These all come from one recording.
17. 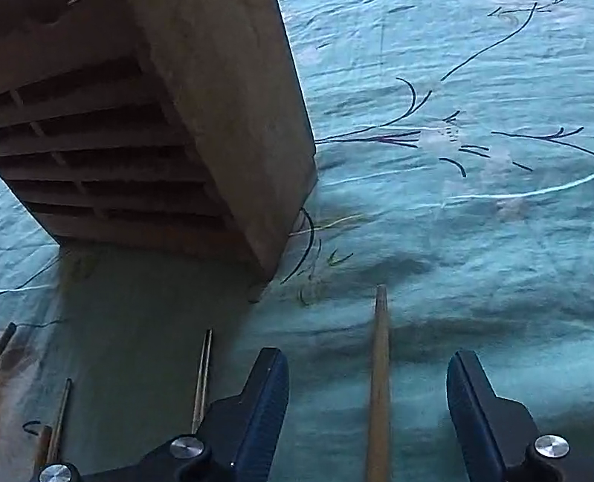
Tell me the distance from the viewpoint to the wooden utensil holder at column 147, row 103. 4.7 inches.
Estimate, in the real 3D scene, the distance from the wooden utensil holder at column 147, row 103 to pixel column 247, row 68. 1.4 inches.
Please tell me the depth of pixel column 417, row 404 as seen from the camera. 4.9 inches.
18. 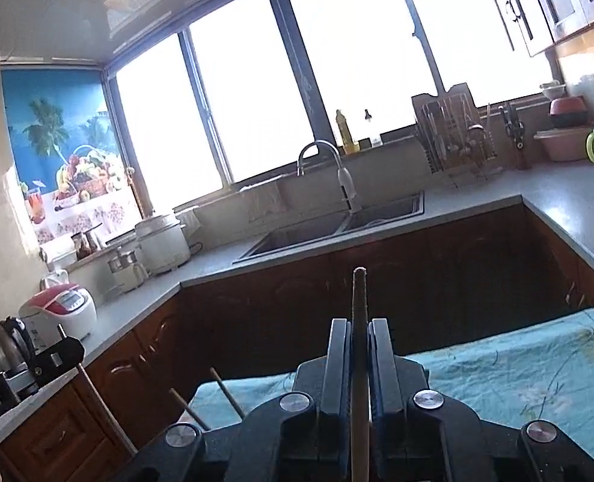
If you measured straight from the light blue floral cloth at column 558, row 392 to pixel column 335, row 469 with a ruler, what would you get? 18.2 inches.
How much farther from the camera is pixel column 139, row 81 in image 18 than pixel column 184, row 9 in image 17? 82.7 inches.
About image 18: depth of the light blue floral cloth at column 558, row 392 14.2 inches.
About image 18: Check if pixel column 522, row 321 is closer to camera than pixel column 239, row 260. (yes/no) Yes.
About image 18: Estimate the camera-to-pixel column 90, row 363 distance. 42.3 inches.
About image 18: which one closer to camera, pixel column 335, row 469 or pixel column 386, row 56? Pixel column 335, row 469.
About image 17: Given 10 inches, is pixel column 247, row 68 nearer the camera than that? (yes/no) Yes.
